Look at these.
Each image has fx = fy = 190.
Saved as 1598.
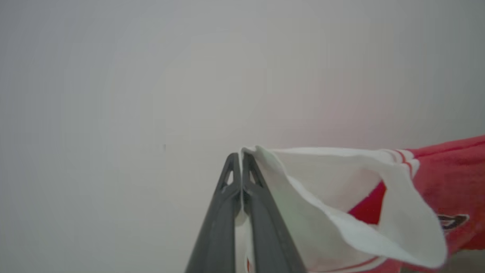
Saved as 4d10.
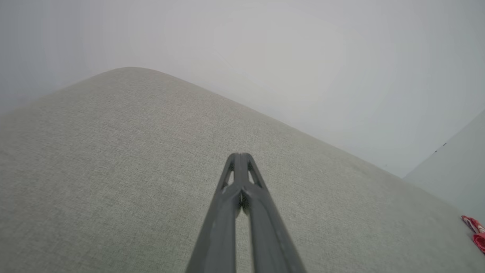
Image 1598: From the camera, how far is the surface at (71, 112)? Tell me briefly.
Somewhere near 12.9 inches.
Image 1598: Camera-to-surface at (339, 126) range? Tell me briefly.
Around 13.6 inches.
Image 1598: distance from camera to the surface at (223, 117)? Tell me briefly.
Somewhere near 14.0 inches.
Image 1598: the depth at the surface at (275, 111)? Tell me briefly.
About 13.9 inches.
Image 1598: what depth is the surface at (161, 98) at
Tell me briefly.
13.6 inches from the camera.
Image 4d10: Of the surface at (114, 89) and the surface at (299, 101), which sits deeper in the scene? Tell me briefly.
The surface at (299, 101).
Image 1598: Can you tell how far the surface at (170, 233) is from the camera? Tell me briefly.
14.5 inches.
